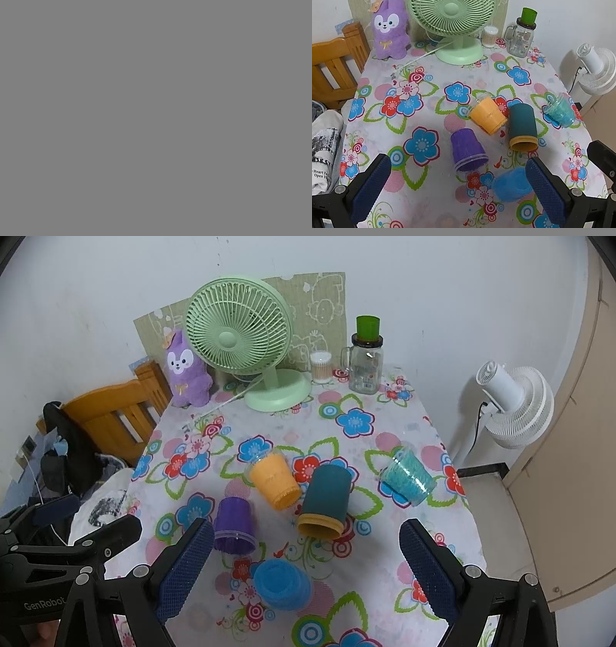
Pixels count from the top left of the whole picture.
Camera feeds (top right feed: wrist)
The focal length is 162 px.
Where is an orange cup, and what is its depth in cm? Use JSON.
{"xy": [487, 115], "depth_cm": 34.9}
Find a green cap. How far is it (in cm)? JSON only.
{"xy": [529, 16], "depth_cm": 43.4}
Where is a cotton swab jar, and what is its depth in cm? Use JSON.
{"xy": [490, 35], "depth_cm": 54.7}
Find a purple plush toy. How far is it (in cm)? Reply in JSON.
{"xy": [389, 28], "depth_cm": 45.0}
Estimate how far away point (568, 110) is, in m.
0.36
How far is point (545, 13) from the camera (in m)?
0.54
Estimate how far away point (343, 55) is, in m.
0.53
